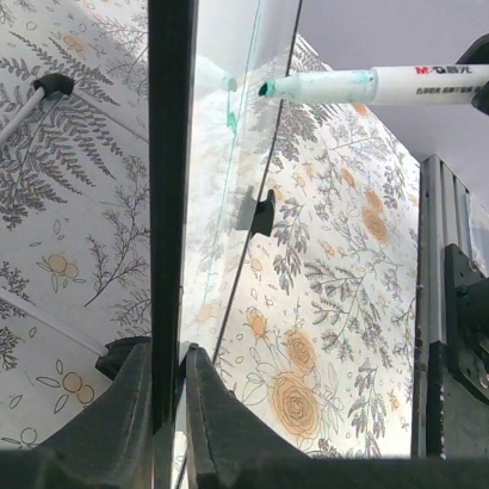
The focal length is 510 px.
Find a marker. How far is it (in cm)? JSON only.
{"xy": [403, 84], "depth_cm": 13.6}
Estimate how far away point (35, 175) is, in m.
0.270
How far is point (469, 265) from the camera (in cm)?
56.7
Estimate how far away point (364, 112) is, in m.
0.636
